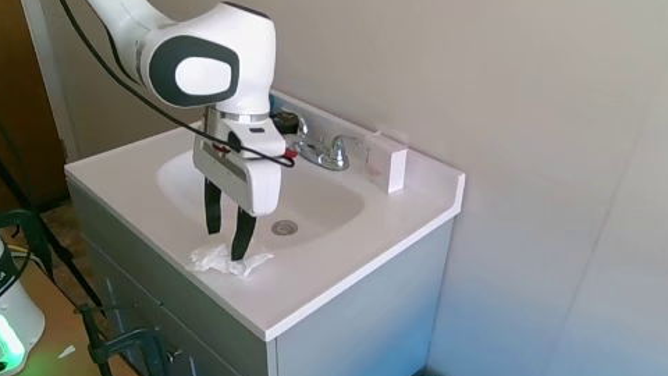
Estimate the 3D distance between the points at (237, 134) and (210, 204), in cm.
17.6
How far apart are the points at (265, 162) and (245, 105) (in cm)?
8.0
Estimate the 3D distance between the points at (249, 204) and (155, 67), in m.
0.204
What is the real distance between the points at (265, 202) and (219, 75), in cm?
17.2
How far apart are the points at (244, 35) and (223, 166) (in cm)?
18.7
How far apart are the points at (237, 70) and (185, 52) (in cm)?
7.0
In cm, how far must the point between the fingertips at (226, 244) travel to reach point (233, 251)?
4.7
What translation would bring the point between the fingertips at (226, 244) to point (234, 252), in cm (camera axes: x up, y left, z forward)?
-1.1, -2.2, -4.4
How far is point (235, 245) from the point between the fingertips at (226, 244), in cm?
5.7
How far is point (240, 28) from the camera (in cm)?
67.6
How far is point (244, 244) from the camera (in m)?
0.804
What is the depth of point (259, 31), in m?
0.688
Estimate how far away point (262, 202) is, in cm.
72.9
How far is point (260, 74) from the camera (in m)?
0.711
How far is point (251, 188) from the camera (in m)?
0.717
